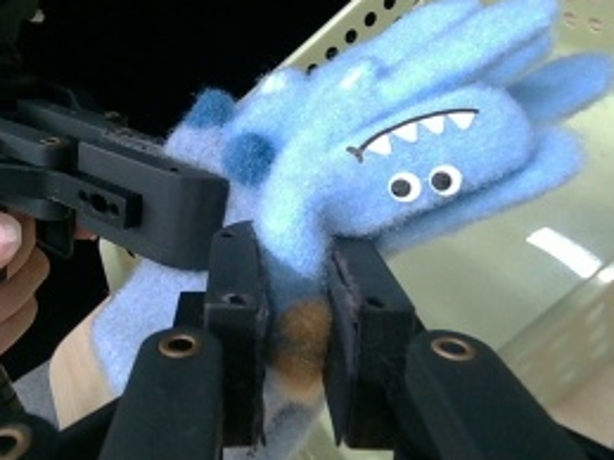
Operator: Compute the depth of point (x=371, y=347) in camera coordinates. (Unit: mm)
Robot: 73 mm.
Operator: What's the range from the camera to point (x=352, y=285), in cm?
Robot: Depth: 7.8 cm.
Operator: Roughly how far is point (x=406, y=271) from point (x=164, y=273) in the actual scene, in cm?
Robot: They're about 18.9 cm apart.
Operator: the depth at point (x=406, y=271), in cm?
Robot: 28.7 cm, roughly.
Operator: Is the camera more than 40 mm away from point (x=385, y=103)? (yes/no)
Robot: yes
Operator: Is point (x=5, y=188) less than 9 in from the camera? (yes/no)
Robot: yes
